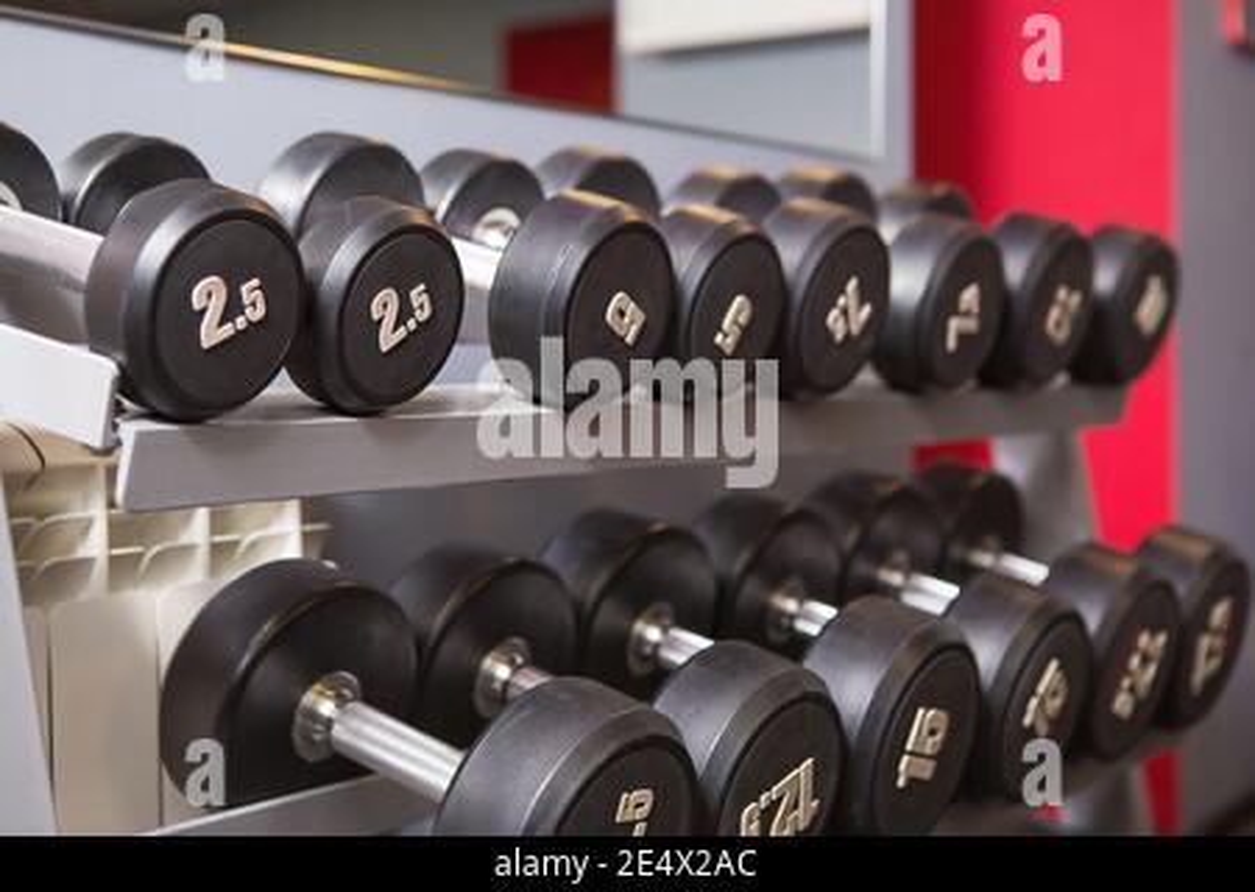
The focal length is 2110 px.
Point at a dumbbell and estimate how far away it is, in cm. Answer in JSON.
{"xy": [355, 695], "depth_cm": 106.7}
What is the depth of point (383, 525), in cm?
124.4
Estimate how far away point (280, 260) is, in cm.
88.6
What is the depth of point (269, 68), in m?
1.168
